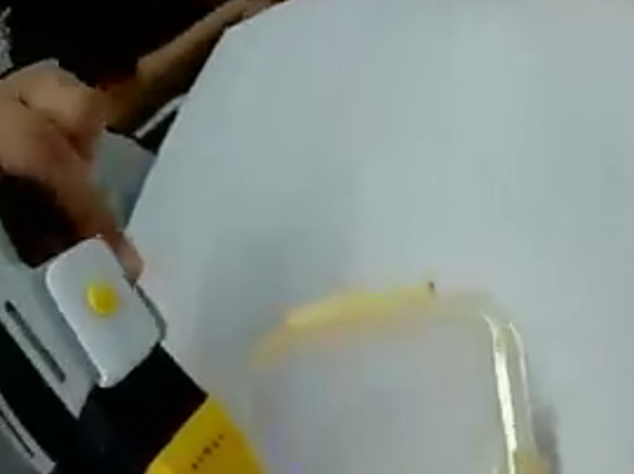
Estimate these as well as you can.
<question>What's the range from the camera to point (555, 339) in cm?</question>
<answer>19.7</answer>
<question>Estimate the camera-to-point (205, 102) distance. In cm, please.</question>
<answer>52.9</answer>
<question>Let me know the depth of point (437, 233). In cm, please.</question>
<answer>26.4</answer>
